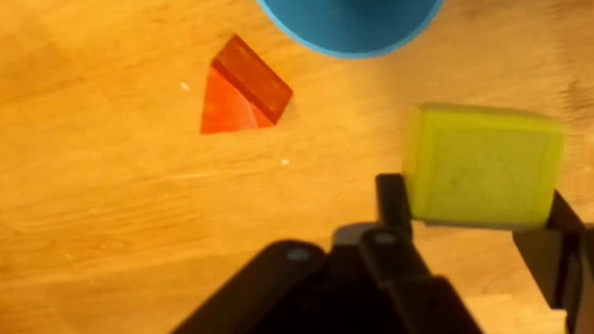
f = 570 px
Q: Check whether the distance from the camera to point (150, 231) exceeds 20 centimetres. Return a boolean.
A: True
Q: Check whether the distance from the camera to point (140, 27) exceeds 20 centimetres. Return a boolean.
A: True
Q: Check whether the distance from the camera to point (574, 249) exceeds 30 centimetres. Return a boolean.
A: False
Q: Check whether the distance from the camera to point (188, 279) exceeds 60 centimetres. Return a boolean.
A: False
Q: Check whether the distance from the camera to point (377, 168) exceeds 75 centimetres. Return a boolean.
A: False
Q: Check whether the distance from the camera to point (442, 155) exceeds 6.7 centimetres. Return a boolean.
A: True
